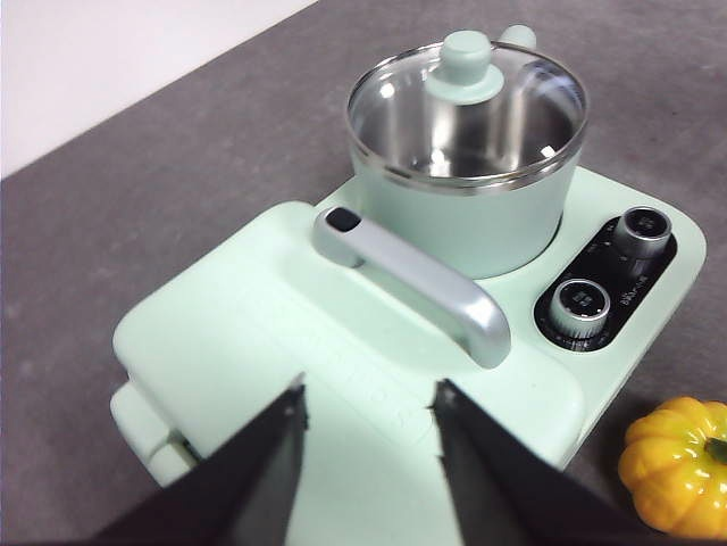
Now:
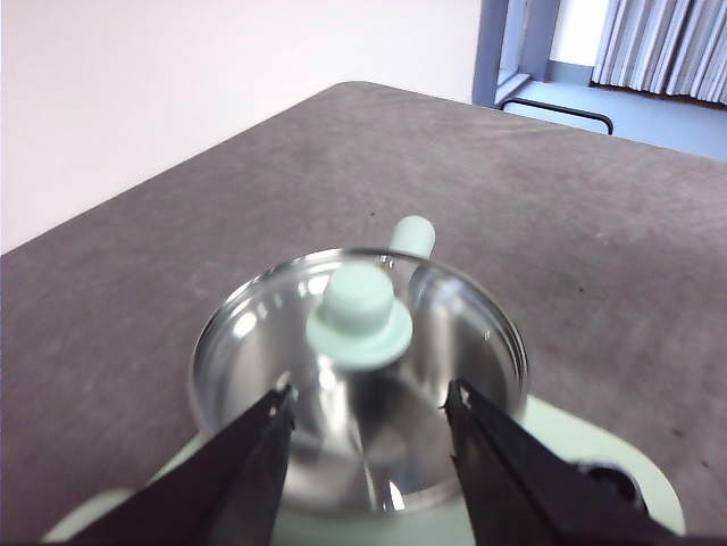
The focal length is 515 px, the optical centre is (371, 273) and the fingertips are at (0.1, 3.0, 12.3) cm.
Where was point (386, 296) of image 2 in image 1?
[486, 52]
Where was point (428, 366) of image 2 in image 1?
[506, 145]
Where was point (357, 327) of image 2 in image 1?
[462, 76]
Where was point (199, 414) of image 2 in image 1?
[354, 156]
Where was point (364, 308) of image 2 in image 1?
[469, 56]
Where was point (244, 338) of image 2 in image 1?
[387, 100]
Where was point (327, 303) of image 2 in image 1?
[443, 56]
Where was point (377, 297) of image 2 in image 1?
[479, 51]
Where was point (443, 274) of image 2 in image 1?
[535, 61]
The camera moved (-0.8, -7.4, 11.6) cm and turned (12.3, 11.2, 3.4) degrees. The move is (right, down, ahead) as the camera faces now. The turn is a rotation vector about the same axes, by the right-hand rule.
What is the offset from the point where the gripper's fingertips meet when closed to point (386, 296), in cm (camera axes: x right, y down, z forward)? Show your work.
Match in image 1: (486, 52)
Lens distortion: small
With the camera's turn undone = (486, 52) rotated by (-12.3, -11.2, -3.4) degrees = (370, 174)
Shift in y = 174 - 296 = -122 px
Pixels from centre = 174 - 273 = -99 px
Depth = (focal length * move down - pixels from centre * move ahead) / shift = (515 * (-7.4) - (-99) * 11.6) / (-122) = (-3811 - (-1148.4)) / (-122) = -2662.6 / (-122) = 21.8 cm
Right of the camera = (x - centre x) * depth / focal length = (386 - 371) * 21.8 / 515 = 0.6 cm
Down from the camera = (y - centre y) * depth / focal length = (296 - 273) * 21.8 / 515 = 1.0 cm
Offset = (right, down, depth) - fingertips = (0.6, 1.0, 21.8) - (0.1, 3.0, 12.3) = (0.5, -2.0, 9.5) cm
Would closing now pinch that exact spot? no
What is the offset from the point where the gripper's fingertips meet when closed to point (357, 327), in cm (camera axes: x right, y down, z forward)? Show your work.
Match in image 1: (462, 76)
Lens distortion: small
With the camera's turn undone = (462, 76) rotated by (-12.3, -11.2, -3.4) degrees = (350, 195)
Shift in y = 195 - 327 = -132 px
Pixels from centre = 195 - 273 = -78 px
Depth = (focal length * move down - pixels from centre * move ahead) / shift = (515 * (-7.4) - (-78) * 11.6) / (-132) = (-3811 - (-904.8)) / (-132) = -2906.2 / (-132) = 22.0 cm
Right of the camera = (x - centre x) * depth / focal length = (357 - 371) * 22.0 / 515 = -0.6 cm
Down from the camera = (y - centre y) * depth / focal length = (327 - 273) * 22.0 / 515 = 2.3 cm
Offset = (right, down, depth) - fingertips = (-0.6, 2.3, 22.0) - (0.1, 3.0, 12.3) = (-0.7, -0.7, 9.7) cm
Would closing now pinch that exact spot? no
